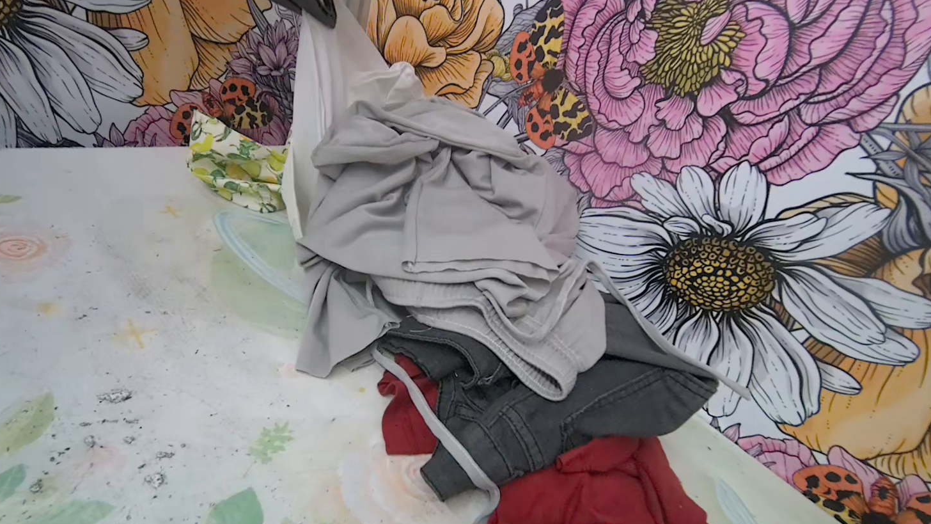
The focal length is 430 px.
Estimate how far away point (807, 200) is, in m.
0.406
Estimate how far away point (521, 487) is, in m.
0.311
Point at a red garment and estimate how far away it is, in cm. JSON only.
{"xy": [611, 491], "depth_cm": 32.7}
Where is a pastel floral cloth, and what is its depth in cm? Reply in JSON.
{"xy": [240, 166], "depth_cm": 47.8}
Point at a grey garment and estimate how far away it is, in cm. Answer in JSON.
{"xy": [445, 217], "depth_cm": 40.2}
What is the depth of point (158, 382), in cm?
30.7
